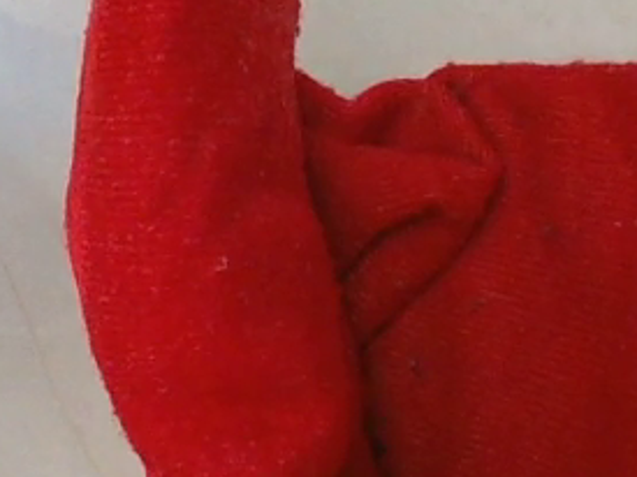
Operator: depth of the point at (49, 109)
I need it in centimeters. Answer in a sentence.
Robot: The picture puts the point at (49, 109) at a depth of 16.1 cm.
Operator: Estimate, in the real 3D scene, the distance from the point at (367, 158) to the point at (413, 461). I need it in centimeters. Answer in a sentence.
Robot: Measured point to point, the point at (367, 158) and the point at (413, 461) are 3.1 cm apart.
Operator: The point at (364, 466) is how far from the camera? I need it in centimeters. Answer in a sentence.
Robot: From the lens, the point at (364, 466) is about 9.2 cm away.
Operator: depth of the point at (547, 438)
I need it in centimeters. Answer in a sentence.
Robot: The estimated depth of the point at (547, 438) from the camera is 8.7 cm.
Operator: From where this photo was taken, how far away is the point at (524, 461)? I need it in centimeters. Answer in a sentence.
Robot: The distance from the camera to the point at (524, 461) is 8.8 cm.
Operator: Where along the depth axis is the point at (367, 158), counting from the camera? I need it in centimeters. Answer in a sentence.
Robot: From the viewpoint of this photo, the point at (367, 158) is 9.7 cm away.
